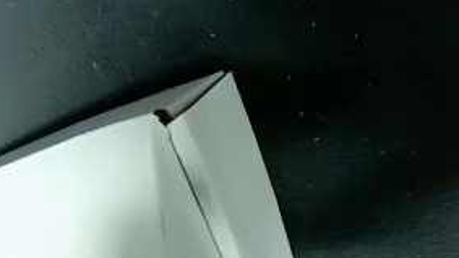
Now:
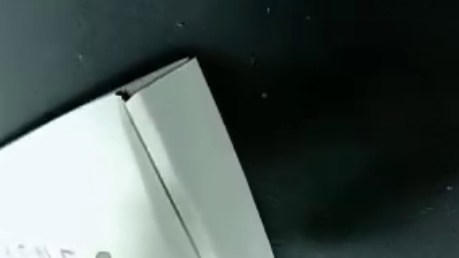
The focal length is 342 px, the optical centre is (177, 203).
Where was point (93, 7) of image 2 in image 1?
[107, 9]
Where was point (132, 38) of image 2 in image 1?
[151, 44]
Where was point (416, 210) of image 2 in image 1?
[440, 227]
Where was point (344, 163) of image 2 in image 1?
[374, 181]
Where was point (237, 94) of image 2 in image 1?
[267, 109]
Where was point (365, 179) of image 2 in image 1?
[394, 197]
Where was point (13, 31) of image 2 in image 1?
[17, 33]
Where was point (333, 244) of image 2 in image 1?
out of view
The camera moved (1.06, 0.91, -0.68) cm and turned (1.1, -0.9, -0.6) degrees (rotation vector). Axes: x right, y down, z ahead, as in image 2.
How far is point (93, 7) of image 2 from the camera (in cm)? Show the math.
Match in image 1: (107, 9)
Lens distortion: too large to triangulate
Estimated depth ≈ 11.9 cm
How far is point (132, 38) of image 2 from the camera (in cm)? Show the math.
Match in image 1: (151, 44)
Lens distortion: too large to triangulate
Estimated depth ≈ 12.1 cm
